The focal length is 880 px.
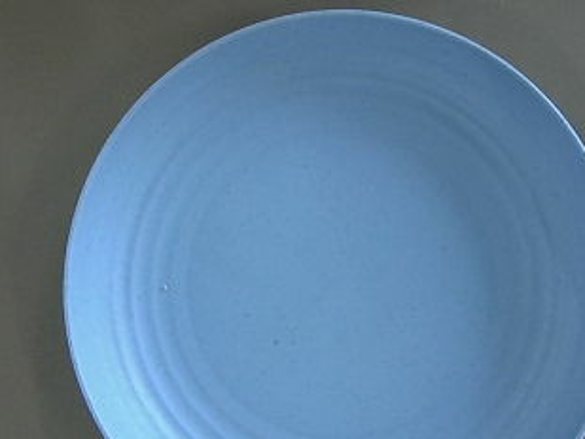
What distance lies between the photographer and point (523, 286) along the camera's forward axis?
0.376m

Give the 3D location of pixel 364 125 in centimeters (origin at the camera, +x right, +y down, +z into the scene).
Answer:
(3.2, -4.1, 38.5)

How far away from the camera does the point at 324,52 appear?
37.6 centimetres

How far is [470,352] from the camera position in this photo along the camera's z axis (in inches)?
14.81

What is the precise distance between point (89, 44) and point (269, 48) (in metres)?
0.083

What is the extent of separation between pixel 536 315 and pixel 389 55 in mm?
128

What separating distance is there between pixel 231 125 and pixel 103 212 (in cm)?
6.6

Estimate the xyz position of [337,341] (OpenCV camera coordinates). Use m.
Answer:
(0.020, 0.052, 0.378)

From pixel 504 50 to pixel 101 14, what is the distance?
0.181 meters

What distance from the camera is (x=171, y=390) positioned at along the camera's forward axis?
373 mm

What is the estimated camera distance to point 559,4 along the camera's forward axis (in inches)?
15.45

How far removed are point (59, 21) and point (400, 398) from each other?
22.3cm

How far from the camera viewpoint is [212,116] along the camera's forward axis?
377mm

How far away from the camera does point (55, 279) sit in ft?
1.262

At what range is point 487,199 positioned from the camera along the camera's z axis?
1.247ft

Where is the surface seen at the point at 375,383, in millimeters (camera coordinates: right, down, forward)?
(36, 70, 377)

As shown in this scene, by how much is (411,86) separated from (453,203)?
5.4 centimetres

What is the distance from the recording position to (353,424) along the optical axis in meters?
0.375
